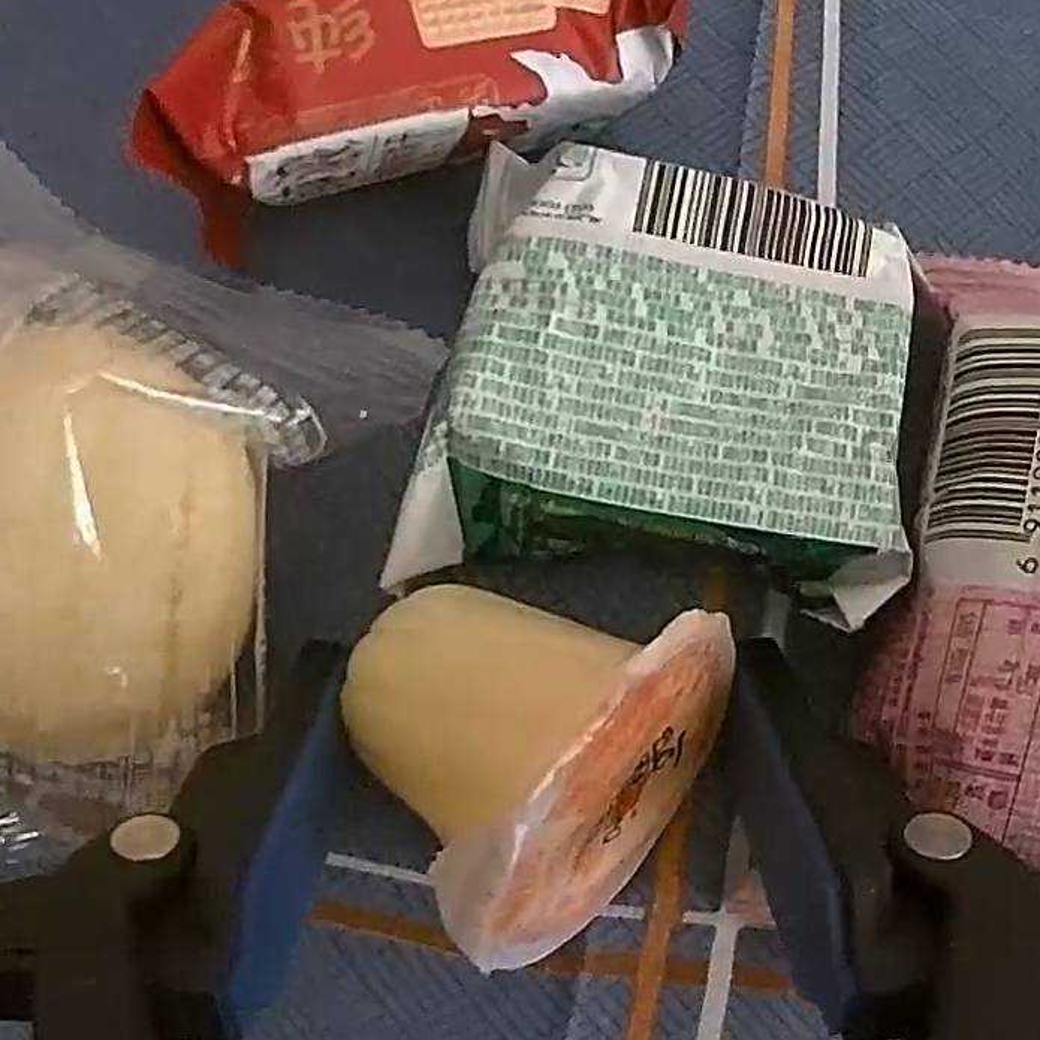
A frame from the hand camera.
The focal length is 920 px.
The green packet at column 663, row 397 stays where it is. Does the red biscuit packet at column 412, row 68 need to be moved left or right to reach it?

Right

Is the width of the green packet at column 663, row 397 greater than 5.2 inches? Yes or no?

No

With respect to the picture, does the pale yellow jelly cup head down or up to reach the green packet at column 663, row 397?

Up

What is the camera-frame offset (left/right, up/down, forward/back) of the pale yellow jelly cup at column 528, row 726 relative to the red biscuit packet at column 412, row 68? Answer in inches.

0.6 inches right / 3.0 inches down / 1.1 inches back

